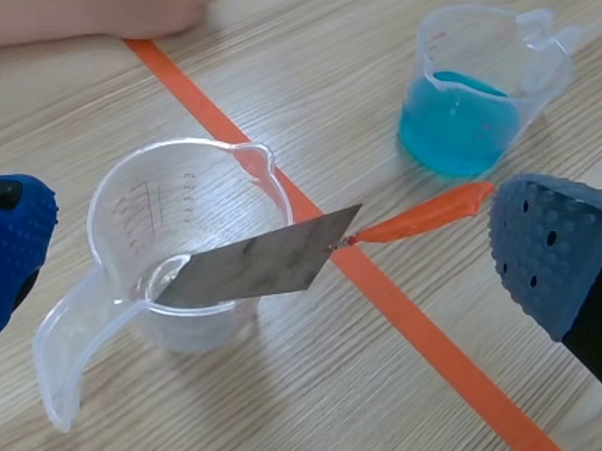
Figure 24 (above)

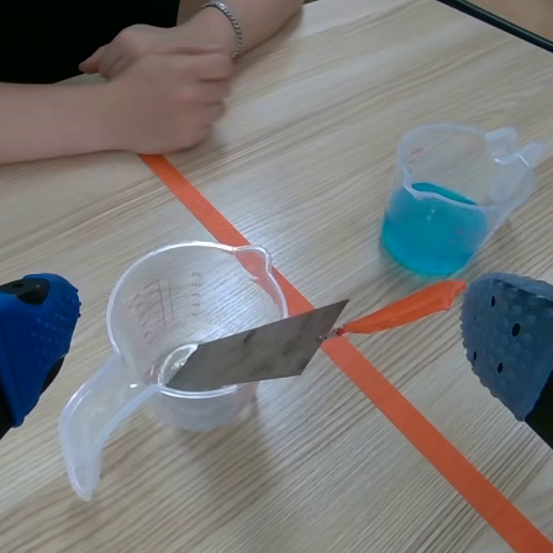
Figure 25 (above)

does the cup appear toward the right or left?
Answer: Right.
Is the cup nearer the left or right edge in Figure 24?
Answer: Right.
